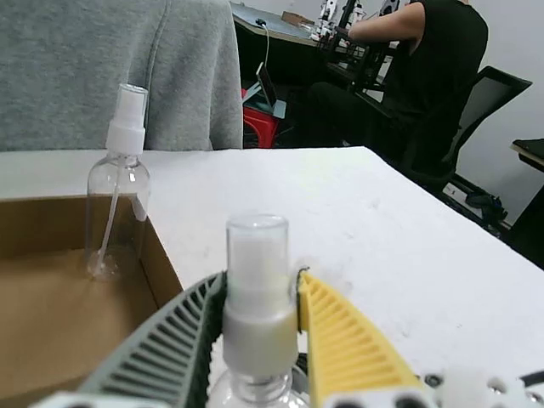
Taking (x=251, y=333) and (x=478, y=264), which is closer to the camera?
(x=251, y=333)

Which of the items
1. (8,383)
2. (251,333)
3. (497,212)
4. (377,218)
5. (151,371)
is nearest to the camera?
(151,371)

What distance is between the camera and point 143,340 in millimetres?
88

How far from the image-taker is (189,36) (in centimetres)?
46.1

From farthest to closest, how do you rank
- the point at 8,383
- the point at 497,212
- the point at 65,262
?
the point at 497,212 > the point at 65,262 > the point at 8,383

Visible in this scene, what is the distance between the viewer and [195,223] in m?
0.45

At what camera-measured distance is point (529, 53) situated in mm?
2175

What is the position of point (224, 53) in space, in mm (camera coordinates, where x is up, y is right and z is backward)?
(204, -64, -513)

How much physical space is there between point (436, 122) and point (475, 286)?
1.26 m

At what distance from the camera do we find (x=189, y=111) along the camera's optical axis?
1.711 ft

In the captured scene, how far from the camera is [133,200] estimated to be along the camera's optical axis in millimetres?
305

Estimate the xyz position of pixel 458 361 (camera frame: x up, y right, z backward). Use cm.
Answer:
(-15.1, 18.0, -37.4)

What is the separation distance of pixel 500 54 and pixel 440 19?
1167 mm

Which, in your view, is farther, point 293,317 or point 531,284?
point 531,284

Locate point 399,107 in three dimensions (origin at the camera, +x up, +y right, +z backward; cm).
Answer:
(42.2, 54.0, -164.7)

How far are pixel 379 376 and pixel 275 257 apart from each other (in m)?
0.04

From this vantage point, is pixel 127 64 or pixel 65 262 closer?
pixel 65 262

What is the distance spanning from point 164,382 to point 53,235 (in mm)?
305

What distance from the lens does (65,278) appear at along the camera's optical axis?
0.32 m

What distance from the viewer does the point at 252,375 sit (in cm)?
11.8

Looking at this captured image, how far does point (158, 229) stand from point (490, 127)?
248.8cm

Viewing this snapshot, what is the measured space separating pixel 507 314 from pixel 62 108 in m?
0.56

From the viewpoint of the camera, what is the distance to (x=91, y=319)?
0.30m
